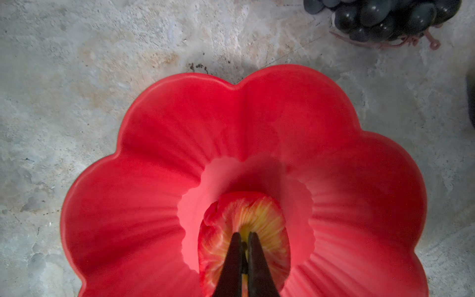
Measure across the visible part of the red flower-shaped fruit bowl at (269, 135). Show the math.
Actual span ≈ 22.9 cm
Edges: (75, 181), (422, 181)
Span in pixels = 422 − 75 = 347 px
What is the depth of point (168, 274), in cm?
15.5
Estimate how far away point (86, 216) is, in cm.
11.6
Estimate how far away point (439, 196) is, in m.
0.165
